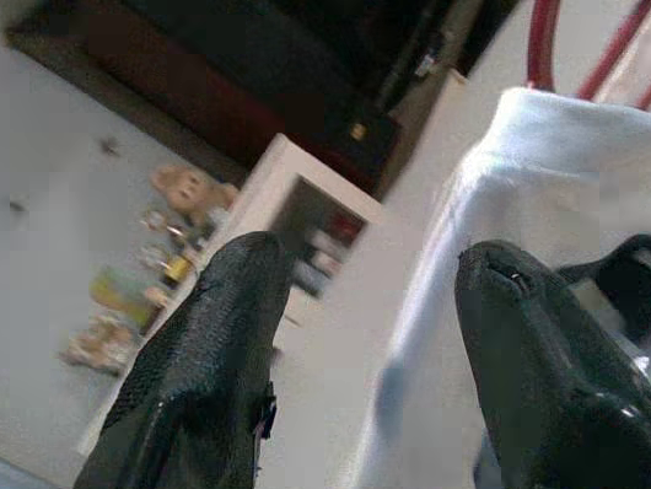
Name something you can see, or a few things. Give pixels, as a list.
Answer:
- red hanger (553, 10)

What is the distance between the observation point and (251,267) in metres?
0.083

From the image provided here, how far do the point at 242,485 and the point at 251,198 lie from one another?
975 millimetres

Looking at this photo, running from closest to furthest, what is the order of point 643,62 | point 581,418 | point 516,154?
point 581,418, point 516,154, point 643,62

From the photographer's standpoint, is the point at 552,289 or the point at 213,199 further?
the point at 213,199

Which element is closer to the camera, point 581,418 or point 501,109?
point 581,418

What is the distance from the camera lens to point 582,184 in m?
0.140

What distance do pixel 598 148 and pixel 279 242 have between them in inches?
3.72

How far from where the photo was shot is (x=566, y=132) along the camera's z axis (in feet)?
0.431

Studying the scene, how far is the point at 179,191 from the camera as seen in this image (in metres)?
1.249

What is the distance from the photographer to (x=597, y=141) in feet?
0.438

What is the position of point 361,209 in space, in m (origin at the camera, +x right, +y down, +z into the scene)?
(0.081, -0.077, 1.110)

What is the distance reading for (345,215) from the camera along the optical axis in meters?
1.121

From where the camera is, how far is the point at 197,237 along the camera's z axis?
1026 mm

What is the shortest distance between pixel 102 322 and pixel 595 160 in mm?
1179

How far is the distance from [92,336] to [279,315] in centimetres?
116.3

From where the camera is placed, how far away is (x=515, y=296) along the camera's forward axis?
0.249 feet

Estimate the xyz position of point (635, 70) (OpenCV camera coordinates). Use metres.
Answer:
(0.236, -0.132, 0.372)
